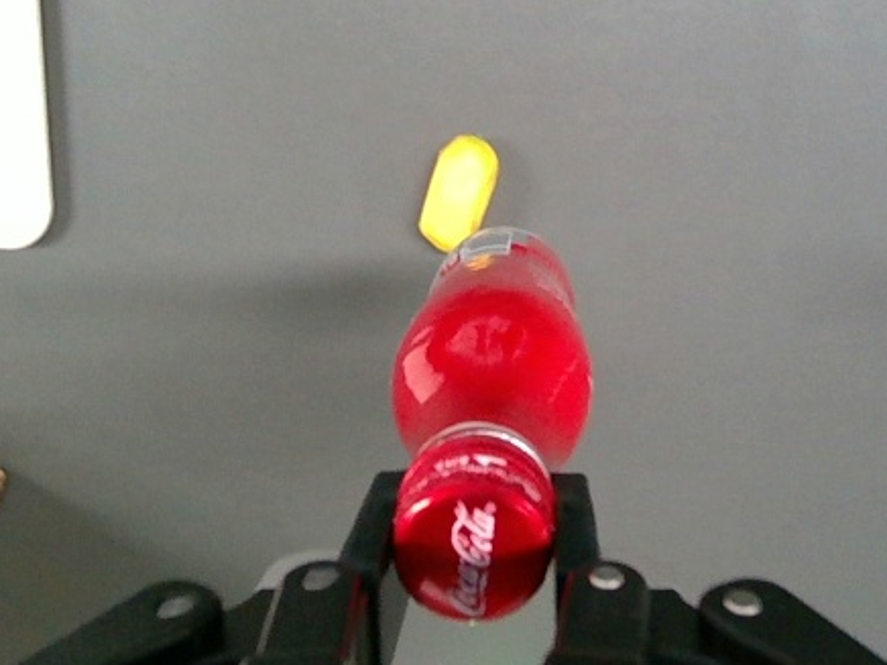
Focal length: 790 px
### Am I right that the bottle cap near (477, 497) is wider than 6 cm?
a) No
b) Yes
a

